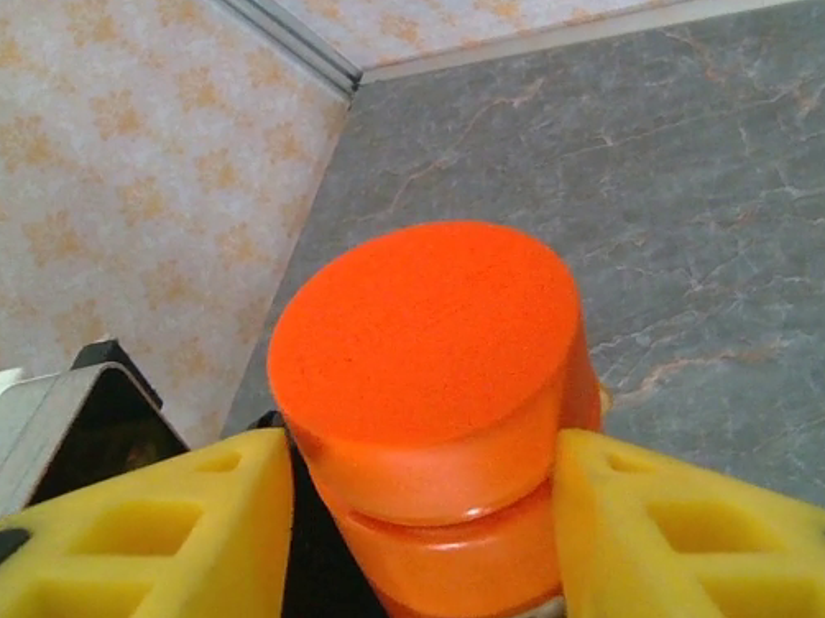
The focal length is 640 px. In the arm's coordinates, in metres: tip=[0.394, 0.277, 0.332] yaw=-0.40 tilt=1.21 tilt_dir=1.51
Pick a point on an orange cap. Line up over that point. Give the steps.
Orange cap: at (433, 365)
Spot straight below the gripper: (425, 461)
Offset right in the image ≈ 0.009 m
Offset up in the image ≈ 0.009 m
Image right, in the arm's axes = (cos(yaw), sin(yaw)) = (cos(-0.40), sin(-0.40)) = (0.921, -0.389)
Image up, in the arm's axes = (-sin(yaw), cos(yaw)) = (0.389, 0.921)
Move = offset right * image right + offset up * image up = 0.009 * (0.921, -0.389) + 0.009 * (0.389, 0.921) = (0.012, 0.005) m
Goal = tip + move = (0.394, 0.277) + (0.012, 0.005) = (0.406, 0.282) m
Distance to move = sqrt(0.012^2 + 0.005^2) = 0.013 m
Lined up to begin with (within 0.02 m)? 0.013 < 0.02, so yes
